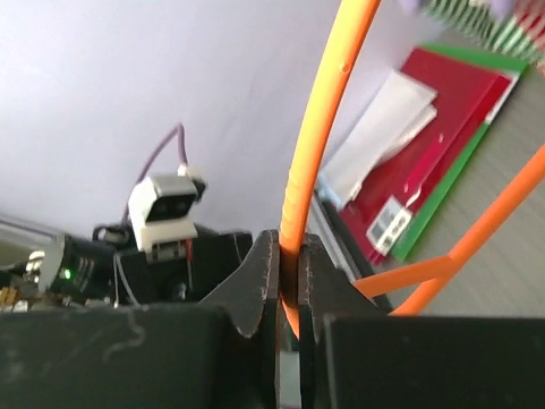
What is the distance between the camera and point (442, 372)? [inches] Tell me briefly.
Roughly 1.2 in.
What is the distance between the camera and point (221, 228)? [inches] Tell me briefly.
Roughly 35.7 in.
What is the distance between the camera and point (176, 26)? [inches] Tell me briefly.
Roughly 25.6 in.
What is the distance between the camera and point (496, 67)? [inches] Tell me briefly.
Roughly 22.7 in.
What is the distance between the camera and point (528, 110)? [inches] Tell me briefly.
Roughly 21.0 in.
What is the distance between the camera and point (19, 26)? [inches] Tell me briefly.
Roughly 23.8 in.
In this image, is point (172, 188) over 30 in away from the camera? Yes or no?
No.
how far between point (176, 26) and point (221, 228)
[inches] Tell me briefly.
roughly 15.9 in
